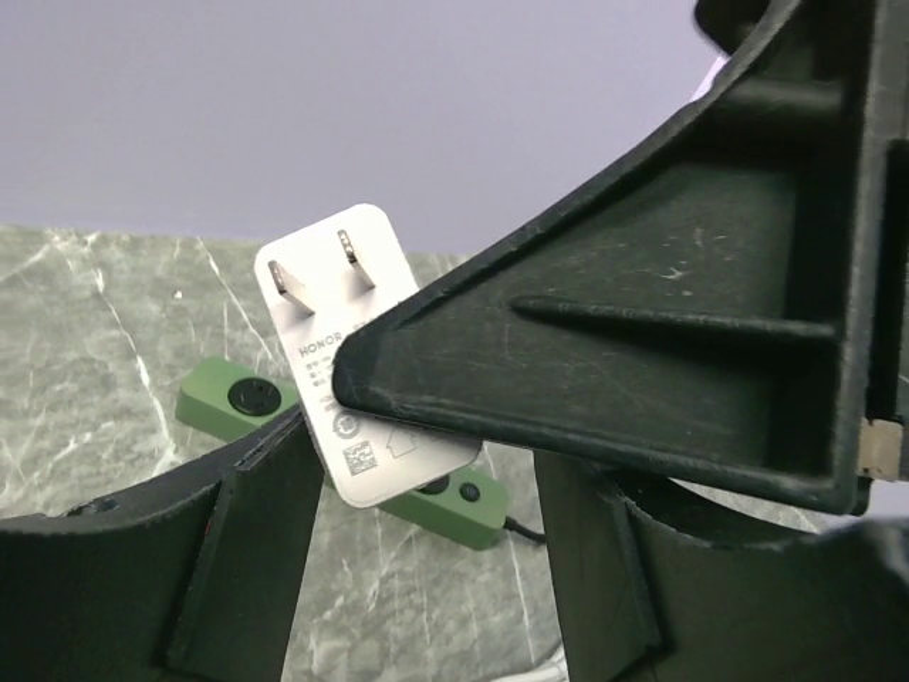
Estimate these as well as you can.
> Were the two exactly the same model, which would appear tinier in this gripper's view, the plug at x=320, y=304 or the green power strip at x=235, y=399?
The green power strip.
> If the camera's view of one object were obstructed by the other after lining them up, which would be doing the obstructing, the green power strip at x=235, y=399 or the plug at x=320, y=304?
The plug.
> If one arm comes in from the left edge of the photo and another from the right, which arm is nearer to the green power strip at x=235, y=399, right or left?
Left.
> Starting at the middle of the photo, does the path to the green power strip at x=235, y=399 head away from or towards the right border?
Away from.
